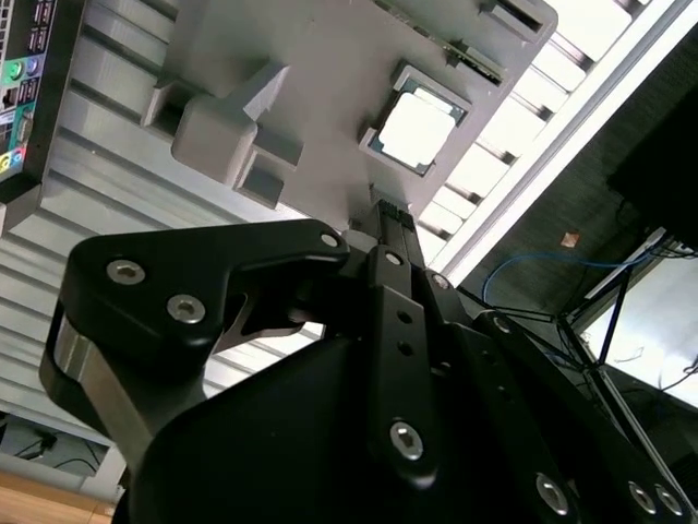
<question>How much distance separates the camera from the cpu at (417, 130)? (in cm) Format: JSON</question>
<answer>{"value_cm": 29.8}</answer>
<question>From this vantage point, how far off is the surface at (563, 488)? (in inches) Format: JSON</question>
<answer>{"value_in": 2.7}</answer>
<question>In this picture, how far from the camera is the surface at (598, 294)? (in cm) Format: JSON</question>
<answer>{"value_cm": 118.3}</answer>
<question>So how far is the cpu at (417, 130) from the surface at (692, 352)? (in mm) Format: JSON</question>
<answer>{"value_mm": 1585}</answer>
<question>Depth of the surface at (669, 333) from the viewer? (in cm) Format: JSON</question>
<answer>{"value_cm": 135.1}</answer>
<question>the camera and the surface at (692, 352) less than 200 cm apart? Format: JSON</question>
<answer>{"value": true}</answer>
